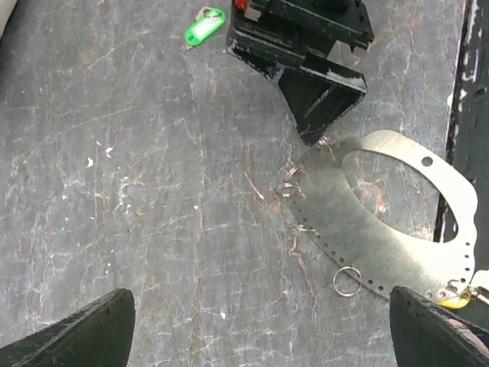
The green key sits 40.3 cm from the gripper's fingertips.
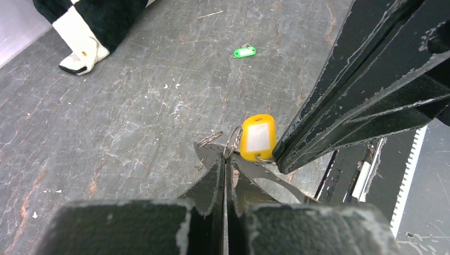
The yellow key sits 2.8 cm from the gripper's fingertips.
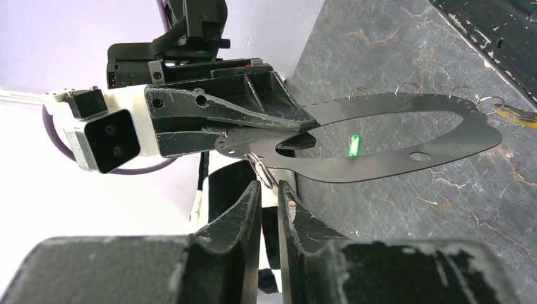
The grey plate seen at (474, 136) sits 11.2 cm from the gripper's fingertips.
